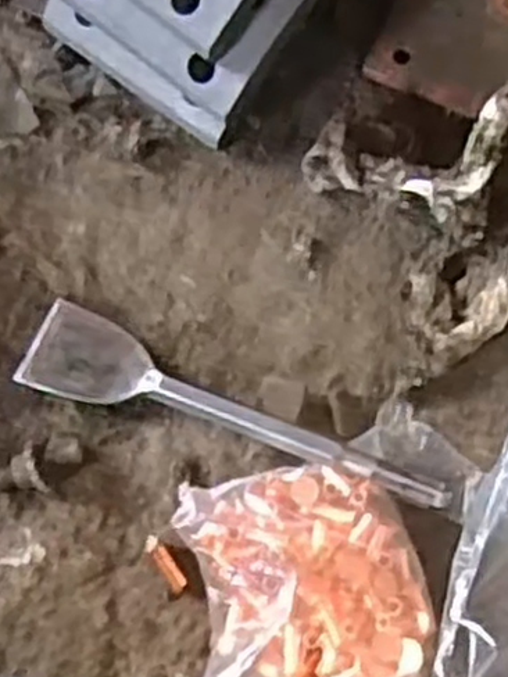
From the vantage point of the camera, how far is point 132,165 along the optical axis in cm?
60.6

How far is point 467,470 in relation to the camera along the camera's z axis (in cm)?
53.9

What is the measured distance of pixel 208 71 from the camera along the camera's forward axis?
548 mm

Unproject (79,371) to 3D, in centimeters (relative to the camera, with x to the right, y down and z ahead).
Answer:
(-9.2, 1.7, 57.0)

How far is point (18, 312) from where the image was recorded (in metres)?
0.59

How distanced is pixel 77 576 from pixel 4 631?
0.04m

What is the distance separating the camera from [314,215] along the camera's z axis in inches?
22.87

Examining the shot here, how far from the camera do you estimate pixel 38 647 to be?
53.7cm

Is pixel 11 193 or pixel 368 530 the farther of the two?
pixel 11 193

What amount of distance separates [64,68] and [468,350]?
0.28 m

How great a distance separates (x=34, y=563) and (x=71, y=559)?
19 mm

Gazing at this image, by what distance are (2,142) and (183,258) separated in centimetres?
13.0

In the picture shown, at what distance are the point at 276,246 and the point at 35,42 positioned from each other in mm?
194

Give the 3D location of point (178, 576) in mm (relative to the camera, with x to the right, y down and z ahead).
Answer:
(-38, 119, 535)

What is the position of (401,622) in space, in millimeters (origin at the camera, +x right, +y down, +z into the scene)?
(71, 136, 506)

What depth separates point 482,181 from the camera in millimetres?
545

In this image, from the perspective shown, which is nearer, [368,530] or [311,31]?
[368,530]

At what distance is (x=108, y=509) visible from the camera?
555 mm

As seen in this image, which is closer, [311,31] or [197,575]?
[197,575]

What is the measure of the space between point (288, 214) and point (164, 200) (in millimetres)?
71

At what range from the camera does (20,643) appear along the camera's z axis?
1.763 ft
